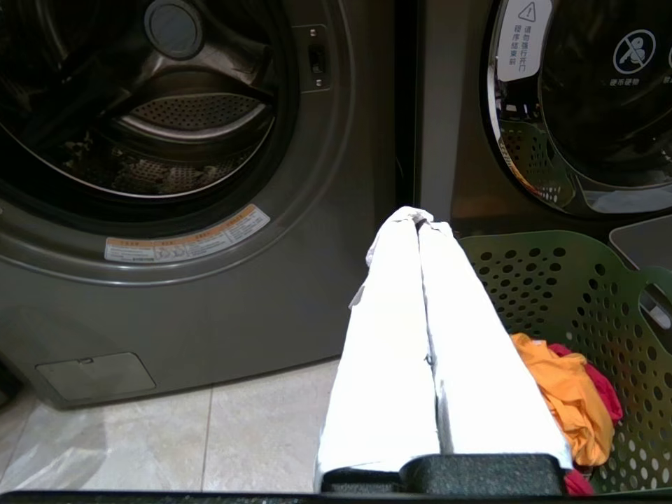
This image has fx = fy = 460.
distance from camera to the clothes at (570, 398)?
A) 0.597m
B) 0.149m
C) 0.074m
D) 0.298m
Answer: A
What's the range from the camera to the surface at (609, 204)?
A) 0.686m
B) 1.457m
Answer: A
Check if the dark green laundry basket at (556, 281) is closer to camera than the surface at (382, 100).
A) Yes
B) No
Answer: B
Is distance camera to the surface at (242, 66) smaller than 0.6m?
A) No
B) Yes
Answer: A
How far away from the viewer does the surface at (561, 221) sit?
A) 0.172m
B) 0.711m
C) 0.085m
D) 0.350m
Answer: B
